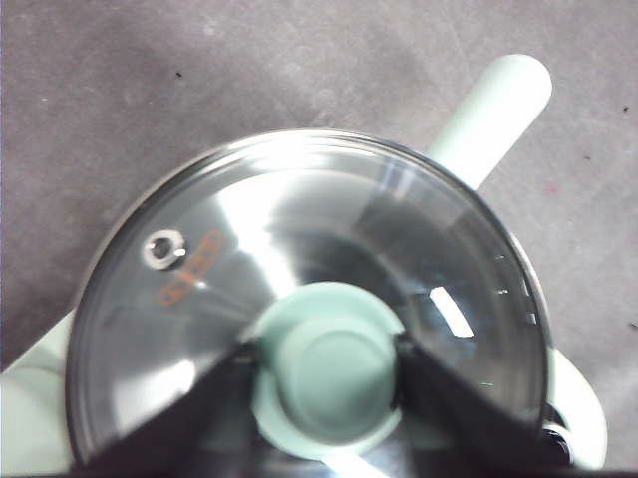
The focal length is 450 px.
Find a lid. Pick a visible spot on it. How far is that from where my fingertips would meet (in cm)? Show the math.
Where the fingertips would meet: pixel (330, 348), depth: about 12.3 cm
Lid: pixel (315, 244), depth: about 15.8 cm
Forward = object depth - fingertip depth = 15.8 - 12.3 = 3.5 cm
Right of the fingertips: about -0.5 cm
Down from the fingertips: about -2.8 cm
Distance = sqrt(forward^2 + right^2 + down^2) = sqrt(3.5^2 + (-0.5)^2 + (-2.8)^2) = 4.5 cm
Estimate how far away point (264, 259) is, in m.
0.155
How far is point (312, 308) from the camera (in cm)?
11.1
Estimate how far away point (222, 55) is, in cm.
31.0
